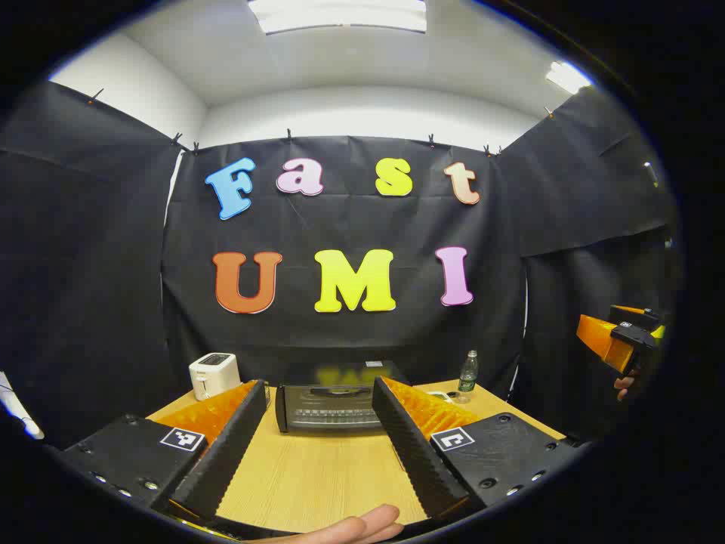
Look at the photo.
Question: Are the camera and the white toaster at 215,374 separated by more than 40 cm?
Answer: Yes.

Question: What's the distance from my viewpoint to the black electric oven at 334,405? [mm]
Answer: 489 mm.

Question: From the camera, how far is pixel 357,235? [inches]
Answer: 38.9 in.

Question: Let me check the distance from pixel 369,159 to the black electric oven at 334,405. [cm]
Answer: 112.3 cm.

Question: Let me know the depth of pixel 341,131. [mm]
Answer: 1088 mm.

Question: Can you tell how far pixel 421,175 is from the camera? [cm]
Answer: 107.3 cm.

